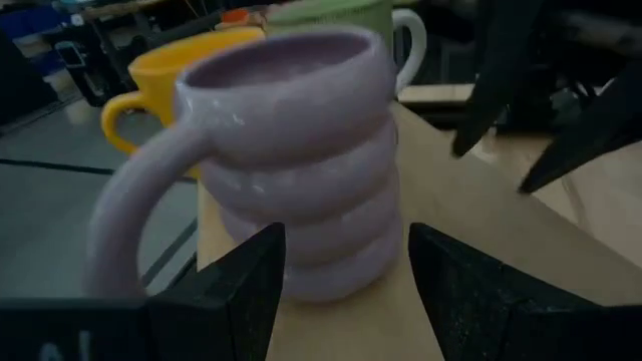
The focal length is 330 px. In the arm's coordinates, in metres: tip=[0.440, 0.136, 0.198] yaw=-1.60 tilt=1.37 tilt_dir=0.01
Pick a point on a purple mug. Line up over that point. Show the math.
Purple mug: at (300, 171)
Where the gripper would land: (353, 240)
Offset right in the picture ≈ -0.013 m
Offset up in the picture ≈ 0.005 m
Picture right, in the arm's axes = (cos(yaw), sin(yaw)) = (cos(-1.60), sin(-1.60)) = (-0.029, -1.000)
Picture up, in the arm's axes = (-sin(yaw), cos(yaw)) = (1.000, -0.029)
Move = offset right × picture right + offset up × picture up = -0.013 × (-0.029, -1.000) + 0.005 × (1.000, -0.029) = (0.005, 0.013) m
Target = tip + move = (0.440, 0.136) + (0.005, 0.013) = (0.445, 0.149) m
Distance to move = √(0.005² + 0.013²) = 0.014 m
Already lined up (within 0.02 m)? 0.014 < 0.02, so yes
